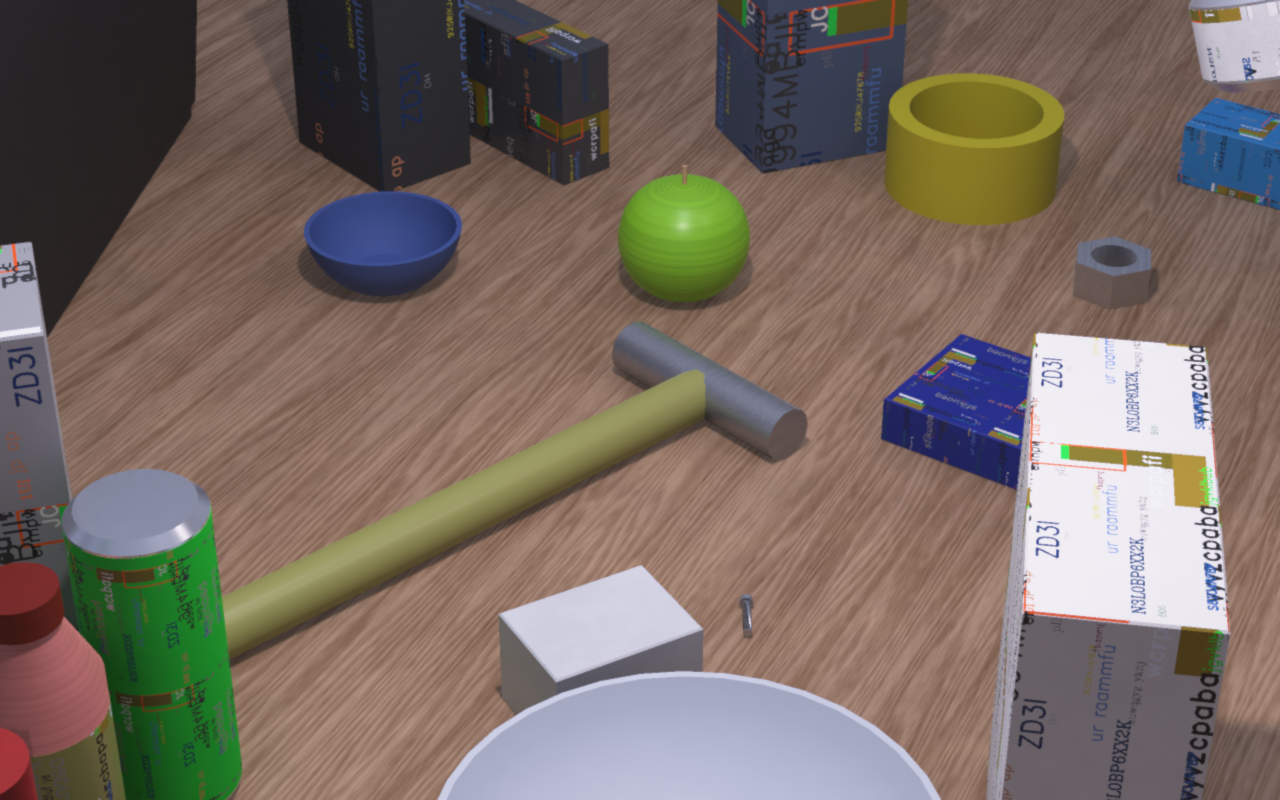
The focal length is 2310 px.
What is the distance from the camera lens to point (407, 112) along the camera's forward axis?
1.311 meters

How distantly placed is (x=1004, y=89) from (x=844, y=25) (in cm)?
10.3

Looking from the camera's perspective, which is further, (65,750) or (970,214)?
(970,214)

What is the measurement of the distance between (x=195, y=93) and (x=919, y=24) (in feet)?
1.571

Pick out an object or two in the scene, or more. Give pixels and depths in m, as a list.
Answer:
- box [537,89]: 1.321 m

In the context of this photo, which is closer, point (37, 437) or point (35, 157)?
point (37, 437)

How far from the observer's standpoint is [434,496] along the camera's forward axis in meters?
1.027

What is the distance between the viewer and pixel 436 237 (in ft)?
4.106

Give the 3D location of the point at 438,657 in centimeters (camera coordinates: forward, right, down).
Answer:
(97.0, -8.5, 10.8)

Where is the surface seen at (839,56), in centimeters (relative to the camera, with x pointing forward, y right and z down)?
(132.8, 11.5, -19.8)

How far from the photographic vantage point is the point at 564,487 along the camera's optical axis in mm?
1063

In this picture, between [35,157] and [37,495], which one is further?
[35,157]

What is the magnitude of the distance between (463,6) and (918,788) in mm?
627

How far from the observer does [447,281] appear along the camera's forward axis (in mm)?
1242

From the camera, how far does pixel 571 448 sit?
106.2 centimetres

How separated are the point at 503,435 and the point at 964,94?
0.398 metres

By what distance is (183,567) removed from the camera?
82.4 cm

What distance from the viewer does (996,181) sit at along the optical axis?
1.282m
